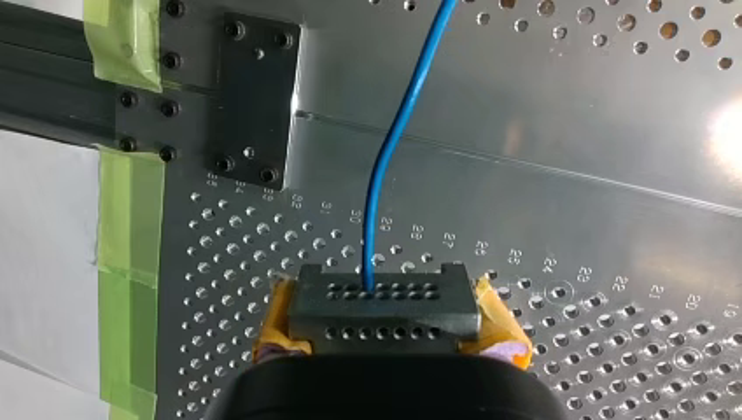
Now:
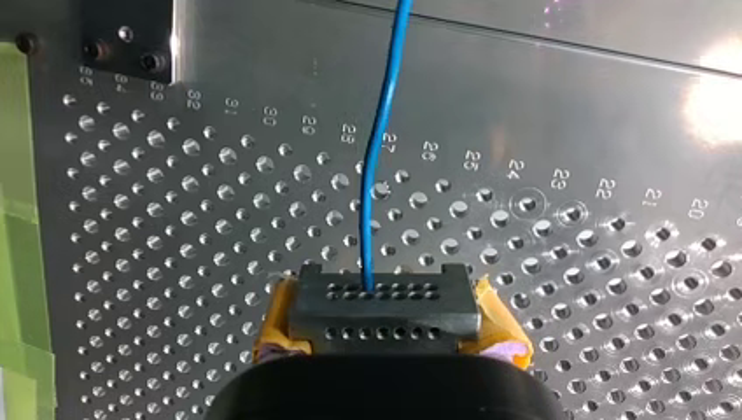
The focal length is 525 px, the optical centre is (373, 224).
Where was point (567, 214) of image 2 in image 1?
[590, 301]
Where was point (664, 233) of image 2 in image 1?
[666, 319]
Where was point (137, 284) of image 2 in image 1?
[235, 340]
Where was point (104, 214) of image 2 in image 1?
[213, 284]
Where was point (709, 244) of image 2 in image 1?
[702, 328]
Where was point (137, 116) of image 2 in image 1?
[250, 211]
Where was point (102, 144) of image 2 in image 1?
[219, 230]
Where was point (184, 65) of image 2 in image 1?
[291, 176]
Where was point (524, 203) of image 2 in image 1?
[555, 291]
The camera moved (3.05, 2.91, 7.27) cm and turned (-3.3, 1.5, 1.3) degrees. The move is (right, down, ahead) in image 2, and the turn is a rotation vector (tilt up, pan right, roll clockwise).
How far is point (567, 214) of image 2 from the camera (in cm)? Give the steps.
Same point in image 1: (590, 301)
Lens distortion: small
Without the rotation = (590, 301) rotated by (3.3, -1.5, -1.3) degrees = (574, 265)
Shift in y = 265 − 214 = 51 px
Pixels from centre = 265 − 224 = 41 px
Depth = (focal length × move down − pixels from centre × move ahead) / shift = (525 × 2.91 − 41 × 7.27) / 51 = (1527.75 − 298.07) / 51 = 1229.68 / 51 = 24.1 cm
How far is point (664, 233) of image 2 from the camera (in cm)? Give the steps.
Same point in image 1: (666, 319)
Lens distortion: small
Without the rotation = (666, 319) rotated by (3.3, -1.5, -1.3) degrees = (648, 281)
Shift in y = 281 − 233 = 48 px
Pixels from centre = 281 − 224 = 57 px
Depth = (focal length × move down − pixels from centre × move ahead) / shift = (525 × 2.91 − 57 × 7.27) / 48 = (1527.75 − 414.39) / 48 = 1113.36 / 48 = 23.2 cm
